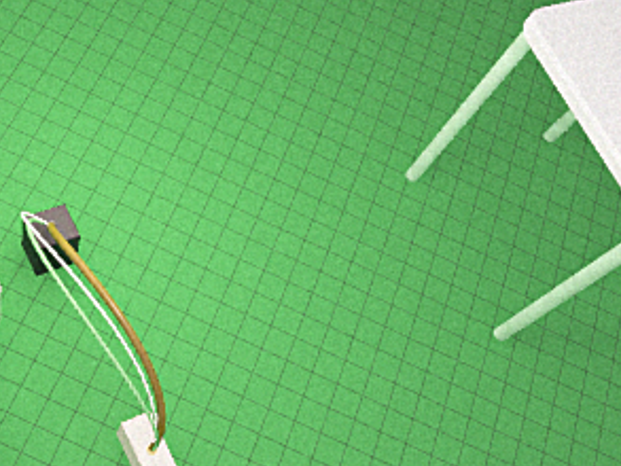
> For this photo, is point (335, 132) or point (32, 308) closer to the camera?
point (32, 308)
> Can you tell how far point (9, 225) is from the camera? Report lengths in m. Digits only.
1.46
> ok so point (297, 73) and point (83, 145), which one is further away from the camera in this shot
point (297, 73)
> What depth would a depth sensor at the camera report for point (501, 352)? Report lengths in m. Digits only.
1.69
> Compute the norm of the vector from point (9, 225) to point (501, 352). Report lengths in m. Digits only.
0.98
